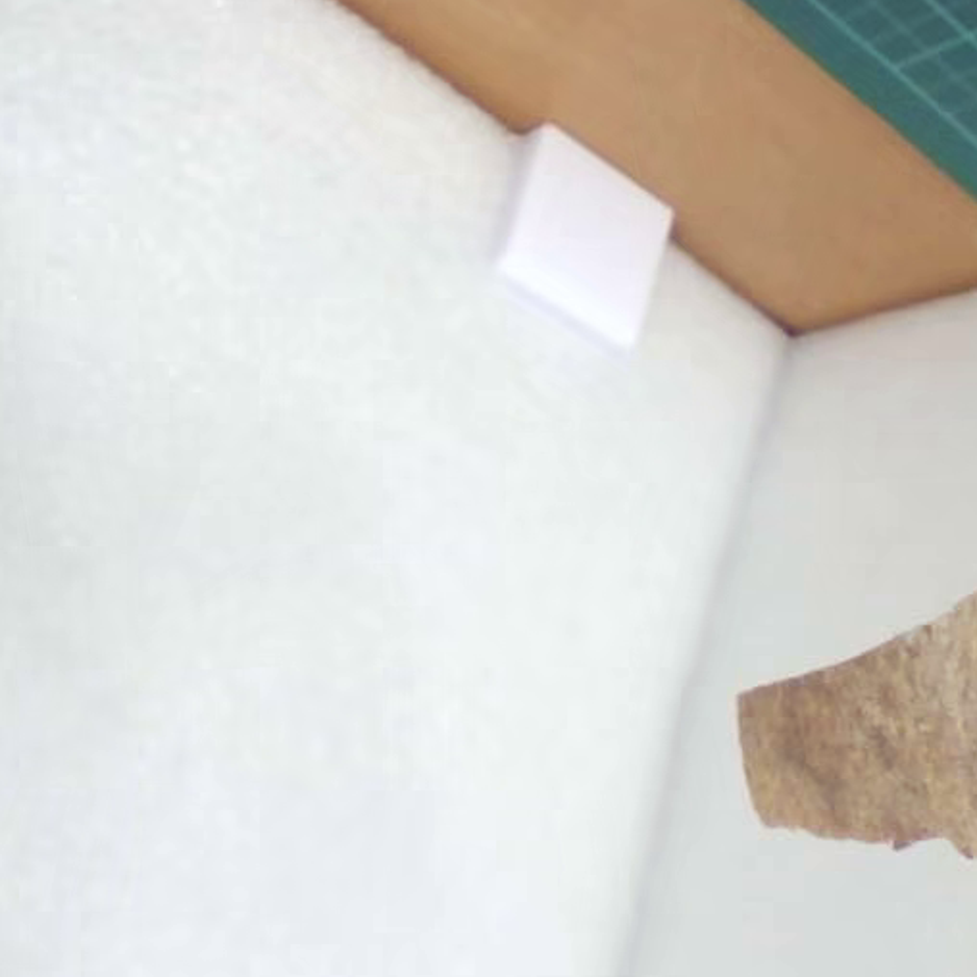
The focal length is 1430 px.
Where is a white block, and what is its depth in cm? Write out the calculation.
Pixel: (591, 224)
Endpoints: (545, 303), (620, 171)
Size in the image = √((620 − 545)² + (303 − 171)²) = 152 px
True size ≈ 6.5 cm
Depth = focal length × true size / size in the image = 1430 × 6.5 / 152 = 61.2 cm
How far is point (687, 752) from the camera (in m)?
0.623
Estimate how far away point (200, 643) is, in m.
0.518
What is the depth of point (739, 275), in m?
0.637
